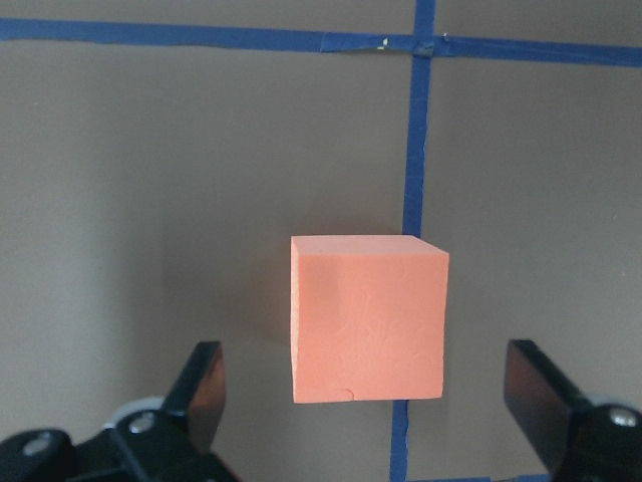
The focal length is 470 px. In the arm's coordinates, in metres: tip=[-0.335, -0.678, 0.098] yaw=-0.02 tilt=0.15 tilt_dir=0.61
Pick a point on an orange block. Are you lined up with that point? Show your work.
Orange block: pixel (368, 293)
Where the gripper would land: (352, 331)
Error right in the image ~ 0.007 m
Error up in the image ~ 0.015 m
Image right, in the arm's axes = (cos(yaw), sin(yaw)) = (cos(-0.02), sin(-0.02)) = (1.000, -0.020)
Image up, in the arm's axes = (-sin(yaw), cos(yaw)) = (0.020, 1.000)
Move = error right * image right + error up * image up = 0.007 * (1.000, -0.020) + 0.015 * (0.020, 1.000) = (0.007, 0.015) m
New position = tip + move = (-0.335, -0.678) + (0.007, 0.015) = (-0.328, -0.663) m
Length of the move = sqrt(0.007**2 + 0.015**2) = 0.017 m
Lined up (within 0.02 m)? 0.017 < 0.02, so yes
